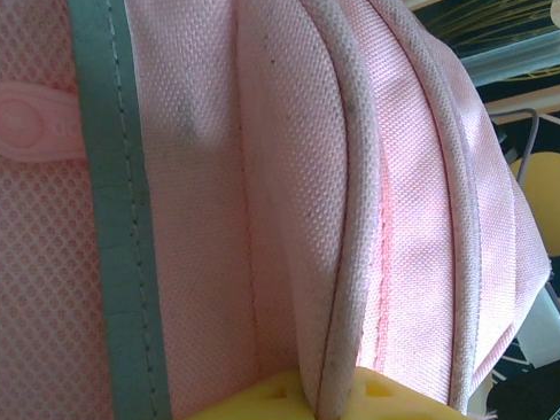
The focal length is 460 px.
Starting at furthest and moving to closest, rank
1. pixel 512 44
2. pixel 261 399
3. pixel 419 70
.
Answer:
pixel 512 44 > pixel 419 70 > pixel 261 399

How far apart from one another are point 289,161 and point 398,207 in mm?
34

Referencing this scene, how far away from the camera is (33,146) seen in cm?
8.5

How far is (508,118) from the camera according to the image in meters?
0.77

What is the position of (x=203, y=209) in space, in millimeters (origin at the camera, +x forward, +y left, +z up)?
(90, 15, 0)

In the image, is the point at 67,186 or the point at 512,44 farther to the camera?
the point at 512,44

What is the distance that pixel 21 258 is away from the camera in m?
0.09

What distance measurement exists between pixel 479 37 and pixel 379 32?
72.2cm

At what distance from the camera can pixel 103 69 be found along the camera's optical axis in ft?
0.27

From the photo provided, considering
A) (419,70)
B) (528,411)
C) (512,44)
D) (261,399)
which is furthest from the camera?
(512,44)

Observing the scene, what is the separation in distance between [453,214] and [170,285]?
0.216 ft

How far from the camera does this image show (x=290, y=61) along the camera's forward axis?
3.07 inches

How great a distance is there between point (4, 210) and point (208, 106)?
4.2 centimetres

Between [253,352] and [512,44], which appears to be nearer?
[253,352]

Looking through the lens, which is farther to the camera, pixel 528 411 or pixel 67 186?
pixel 528 411

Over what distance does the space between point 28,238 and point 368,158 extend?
64 millimetres

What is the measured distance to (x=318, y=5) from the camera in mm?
79

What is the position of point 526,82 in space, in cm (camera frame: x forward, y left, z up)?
(76.2, -42.6, 22.2)

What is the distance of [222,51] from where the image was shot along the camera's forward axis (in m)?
0.09

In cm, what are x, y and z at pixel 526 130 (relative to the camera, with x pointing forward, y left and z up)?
(75.6, -42.4, 13.8)

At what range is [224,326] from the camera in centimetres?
9.0

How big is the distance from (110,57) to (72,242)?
35 millimetres

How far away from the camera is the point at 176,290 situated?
0.09 m
